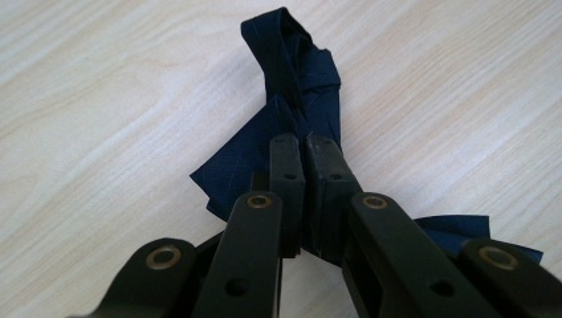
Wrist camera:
* **straight-line distance the spot at (243, 68) to the spot at (141, 147) (metres):** 0.066
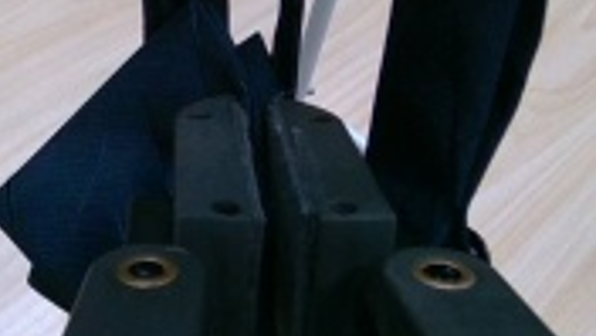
* **straight-line distance the spot at (526, 229) to the spot at (238, 178) (metres):** 0.252
